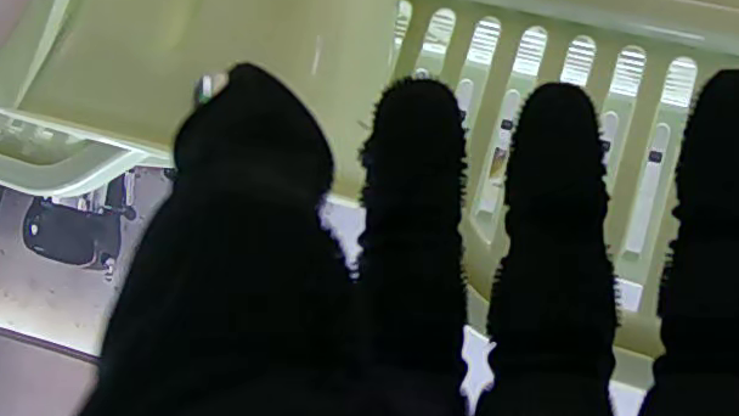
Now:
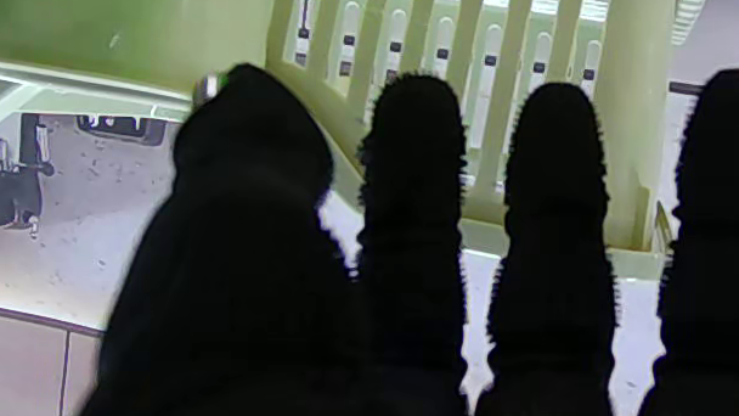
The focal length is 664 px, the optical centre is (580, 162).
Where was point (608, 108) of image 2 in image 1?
hidden
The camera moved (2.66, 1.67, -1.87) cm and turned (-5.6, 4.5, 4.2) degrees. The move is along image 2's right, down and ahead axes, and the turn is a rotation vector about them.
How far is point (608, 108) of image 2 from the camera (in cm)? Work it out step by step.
Same point in image 1: hidden, so can't triangulate
Estimated depth ≈ 27.2 cm
